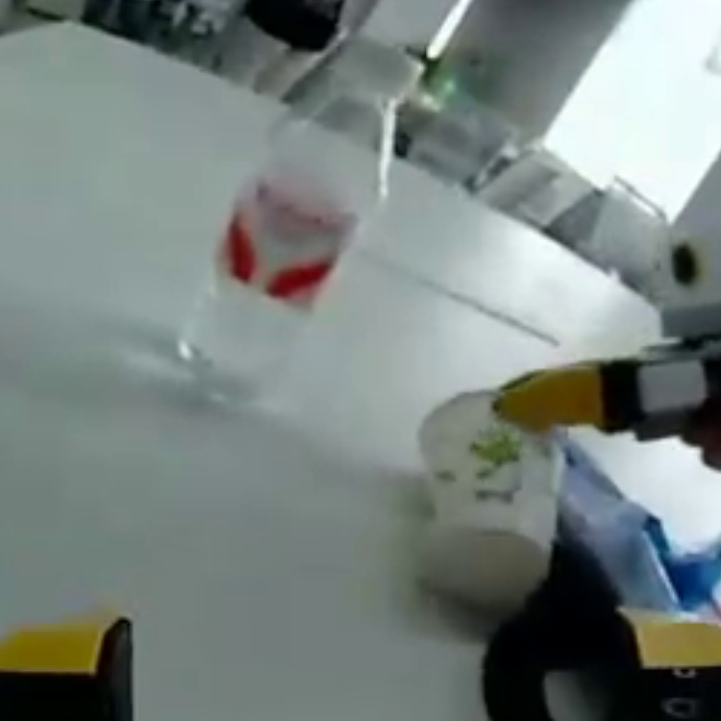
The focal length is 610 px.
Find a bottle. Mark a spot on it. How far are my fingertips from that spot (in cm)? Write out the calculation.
Where the fingertips would meet: pixel (335, 599), depth ≈ 12.4 cm
Bottle: pixel (312, 194), depth ≈ 23.5 cm
Ahead = object depth - fingertip depth = 23.5 - 12.4 = 11.1 cm
Right of the fingertips ≈ -1.1 cm
Down from the fingertips ≈ -11.7 cm
Total distance = √(ahead² + right² + down²) = √(11.1² + (-1.1)² + (-11.7)²) = 16.2 cm
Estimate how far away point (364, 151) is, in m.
0.235
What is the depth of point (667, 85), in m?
3.265
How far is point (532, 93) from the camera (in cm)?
449.8
